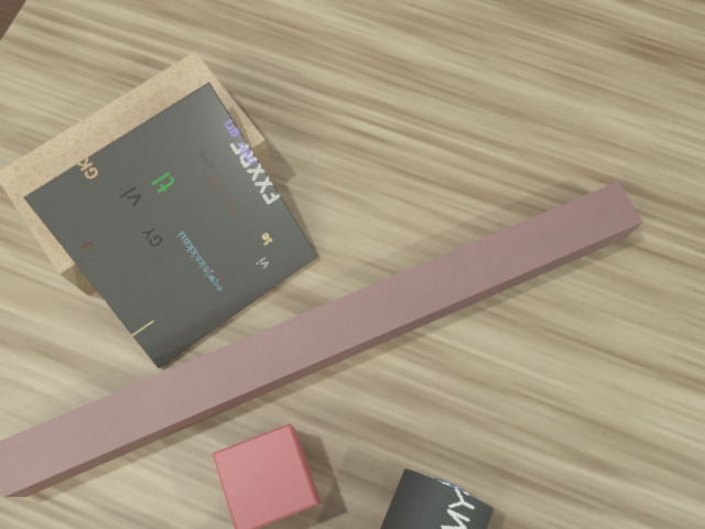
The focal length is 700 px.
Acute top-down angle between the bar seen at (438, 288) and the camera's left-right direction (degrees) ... 24
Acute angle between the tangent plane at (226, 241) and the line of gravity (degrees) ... 53
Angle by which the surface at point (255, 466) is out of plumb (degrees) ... 90
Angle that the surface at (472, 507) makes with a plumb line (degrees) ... 63
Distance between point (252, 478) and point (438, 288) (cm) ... 9.5
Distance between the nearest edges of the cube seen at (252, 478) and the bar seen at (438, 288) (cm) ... 1.6
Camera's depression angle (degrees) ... 72
